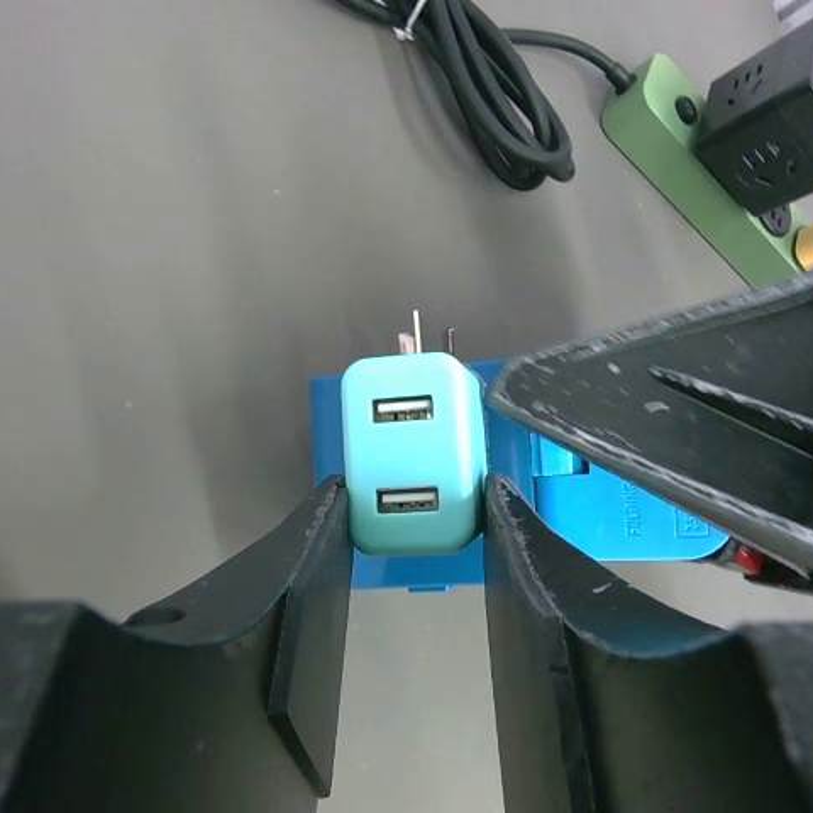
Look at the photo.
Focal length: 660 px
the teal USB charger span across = 29 mm.
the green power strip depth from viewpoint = 345 mm.
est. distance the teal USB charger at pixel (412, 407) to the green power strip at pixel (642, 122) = 289 mm.
